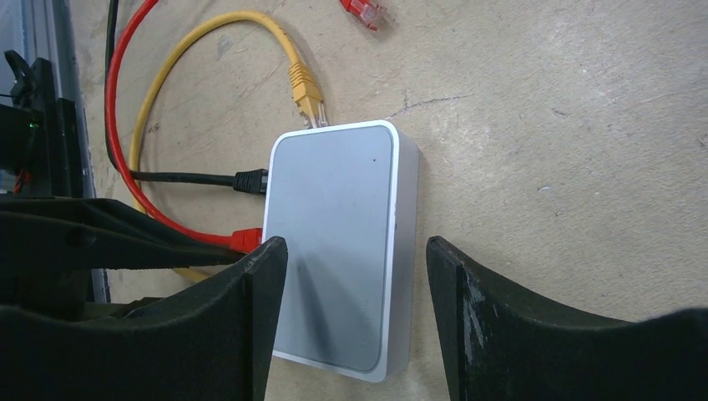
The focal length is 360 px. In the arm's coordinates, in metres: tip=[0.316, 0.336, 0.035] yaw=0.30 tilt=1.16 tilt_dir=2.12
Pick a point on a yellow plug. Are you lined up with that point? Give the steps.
Yellow plug: pixel (305, 91)
Going straight down, the gripper lands at: (356, 269)
Offset right in the image ≈ -0.028 m
Offset up in the image ≈ 0.091 m
Image right, in the arm's axes = (cos(yaw), sin(yaw)) = (cos(0.30), sin(0.30)) = (0.955, 0.296)
Image up, in the arm's axes = (-sin(yaw), cos(yaw)) = (-0.296, 0.955)
Move = offset right * image right + offset up * image up = -0.028 * (0.955, 0.296) + 0.091 * (-0.296, 0.955) = (-0.054, 0.079) m
Goal = tip + move = (0.316, 0.336) + (-0.054, 0.079) = (0.262, 0.415) m
Distance to move = sqrt((-0.054)^2 + 0.079^2) = 0.096 m
Lined up (within 0.02 m)? 0.096 >= 0.02, so no
